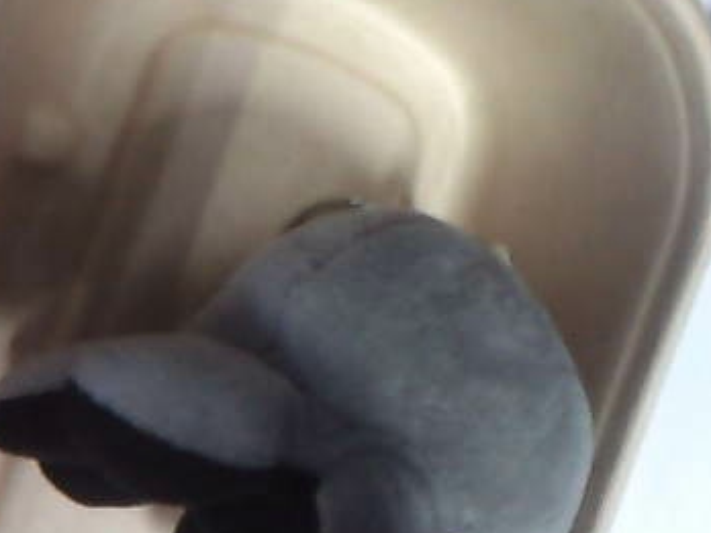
Question: Estimate depth: the fluffy octopus @ (x=393, y=415).
A. 110 millimeters B. 52 millimeters
Answer: A

Question: Estimate the camera's range to the paper lunch box @ (x=679, y=119).
A. 141 millimeters B. 231 millimeters
Answer: A

Question: the depth at the point at (x=499, y=515)?
A. 197 millimeters B. 67 millimeters C. 115 millimeters D. 39 millimeters
Answer: C

Question: Is the point at (x=428, y=39) at a shallower depth than the point at (x=3, y=23)?
A. No B. Yes
Answer: A

